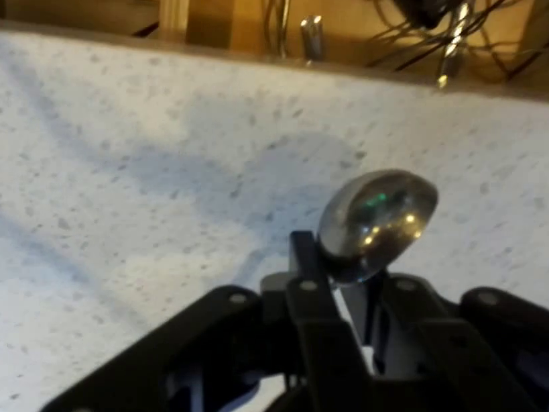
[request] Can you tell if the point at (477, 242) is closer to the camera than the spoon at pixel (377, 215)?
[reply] no
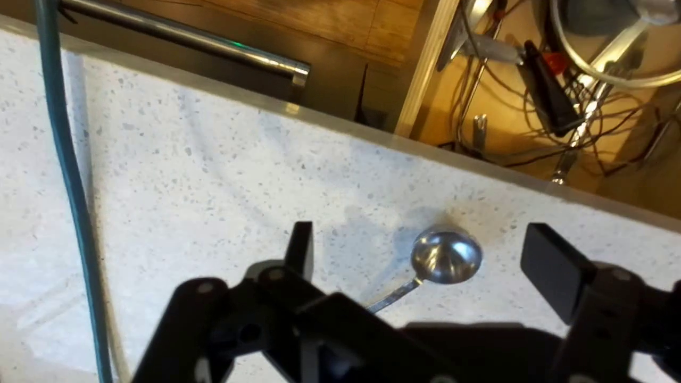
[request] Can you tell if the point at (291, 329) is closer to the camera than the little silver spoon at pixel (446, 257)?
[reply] yes
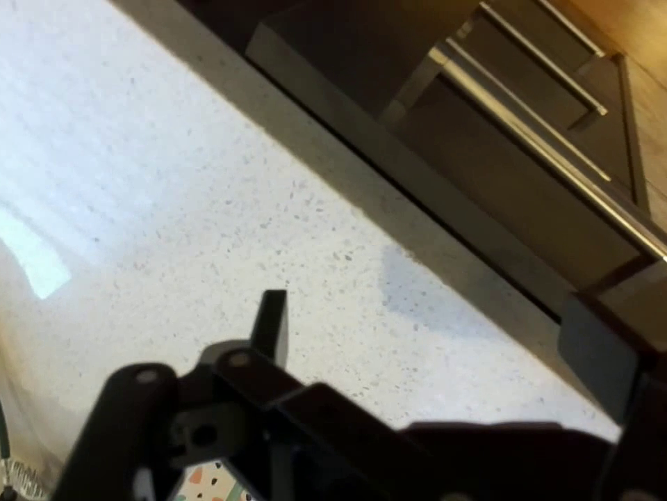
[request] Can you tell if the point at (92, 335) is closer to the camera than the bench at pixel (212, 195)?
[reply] no
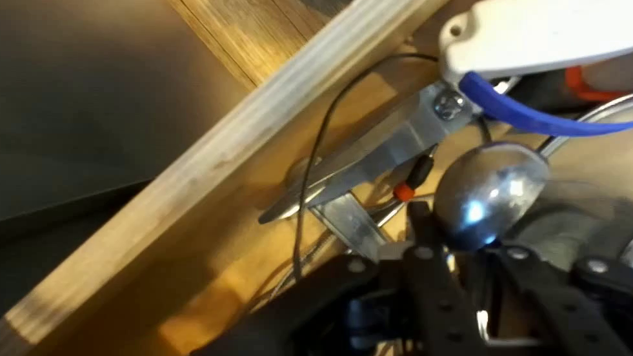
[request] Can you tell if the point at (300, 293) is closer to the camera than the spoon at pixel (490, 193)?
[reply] yes
